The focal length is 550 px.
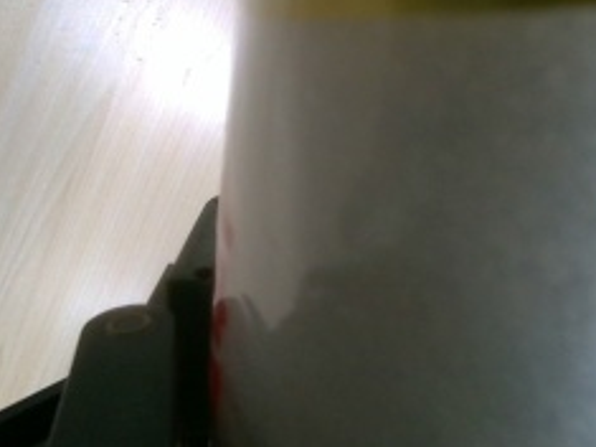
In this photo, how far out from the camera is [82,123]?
0.27m

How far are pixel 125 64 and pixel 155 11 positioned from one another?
0.108 feet

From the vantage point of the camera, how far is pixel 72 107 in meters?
0.26

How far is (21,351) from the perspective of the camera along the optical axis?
0.31 m

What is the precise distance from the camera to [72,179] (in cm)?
28.3

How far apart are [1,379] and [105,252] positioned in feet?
0.29

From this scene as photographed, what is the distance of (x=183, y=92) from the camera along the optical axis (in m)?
0.35

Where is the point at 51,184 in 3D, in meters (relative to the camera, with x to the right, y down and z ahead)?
(-0.120, -0.019, 0.271)

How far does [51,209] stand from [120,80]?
7.4 cm

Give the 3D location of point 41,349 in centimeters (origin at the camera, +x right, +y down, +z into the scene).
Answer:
(-14.9, 7.3, 32.9)

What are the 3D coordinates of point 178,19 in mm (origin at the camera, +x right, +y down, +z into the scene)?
(-67, -115, 307)

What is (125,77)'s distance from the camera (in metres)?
0.29

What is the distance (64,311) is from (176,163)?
0.384ft

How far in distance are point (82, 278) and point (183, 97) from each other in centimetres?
12.6

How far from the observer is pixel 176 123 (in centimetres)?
35.3

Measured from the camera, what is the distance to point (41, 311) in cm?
31.2

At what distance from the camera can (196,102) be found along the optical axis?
36.6cm
